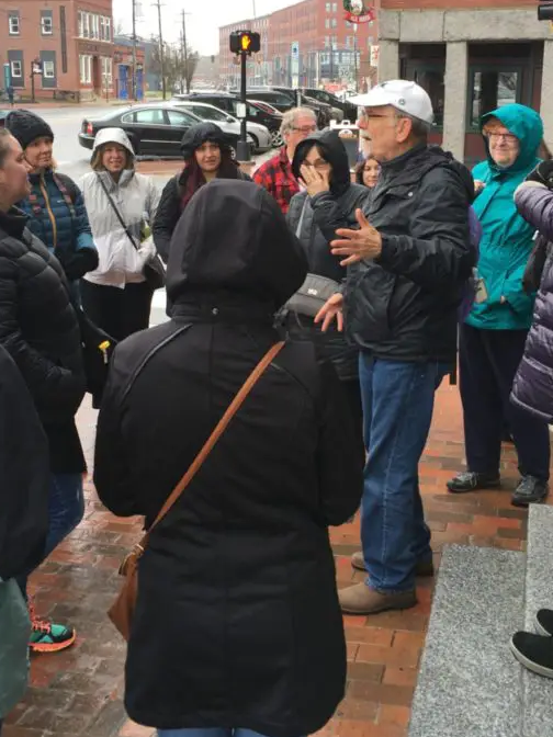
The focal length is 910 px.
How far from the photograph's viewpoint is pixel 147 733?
10.1 feet

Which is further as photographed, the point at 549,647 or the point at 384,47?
the point at 384,47

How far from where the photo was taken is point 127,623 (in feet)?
6.90

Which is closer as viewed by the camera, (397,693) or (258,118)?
(397,693)

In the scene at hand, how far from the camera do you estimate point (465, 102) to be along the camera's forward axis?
22107 millimetres

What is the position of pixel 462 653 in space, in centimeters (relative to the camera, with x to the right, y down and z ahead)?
(64, 97, 321)

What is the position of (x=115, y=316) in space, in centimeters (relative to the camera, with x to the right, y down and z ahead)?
(-103, -34, 588)

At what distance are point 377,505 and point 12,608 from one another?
1.84 metres

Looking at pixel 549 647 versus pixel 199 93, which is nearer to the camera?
pixel 549 647

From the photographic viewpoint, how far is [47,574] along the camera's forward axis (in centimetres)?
418

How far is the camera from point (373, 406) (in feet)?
11.7

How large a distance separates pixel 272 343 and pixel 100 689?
77.6 inches

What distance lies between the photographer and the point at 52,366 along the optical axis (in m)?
3.12

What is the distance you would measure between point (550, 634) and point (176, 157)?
2375 centimetres

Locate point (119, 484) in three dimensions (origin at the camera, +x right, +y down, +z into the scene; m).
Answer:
(-0.35, 0.25, 2.05)

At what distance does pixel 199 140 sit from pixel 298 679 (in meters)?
4.29

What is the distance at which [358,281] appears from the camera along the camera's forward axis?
3544 mm

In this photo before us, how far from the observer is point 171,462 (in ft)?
6.18

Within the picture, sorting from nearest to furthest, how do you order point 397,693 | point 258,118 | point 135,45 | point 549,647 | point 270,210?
point 270,210 → point 549,647 → point 397,693 → point 258,118 → point 135,45

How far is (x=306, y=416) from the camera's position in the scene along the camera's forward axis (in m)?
1.87

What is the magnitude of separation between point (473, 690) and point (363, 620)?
2.43 feet

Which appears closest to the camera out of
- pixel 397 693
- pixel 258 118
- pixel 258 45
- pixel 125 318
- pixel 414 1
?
pixel 397 693

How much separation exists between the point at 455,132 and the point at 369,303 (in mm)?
19696
